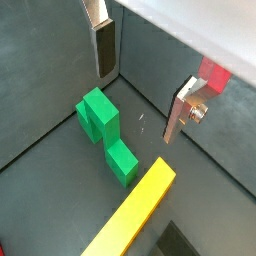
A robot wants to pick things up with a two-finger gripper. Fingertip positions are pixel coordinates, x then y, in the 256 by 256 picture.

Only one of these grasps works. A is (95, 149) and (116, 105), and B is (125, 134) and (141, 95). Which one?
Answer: A

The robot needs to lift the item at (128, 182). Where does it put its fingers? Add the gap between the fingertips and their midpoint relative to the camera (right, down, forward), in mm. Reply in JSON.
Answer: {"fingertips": [[85, 133], [114, 104]], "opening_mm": 72, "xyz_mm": [-44, -15, 284]}

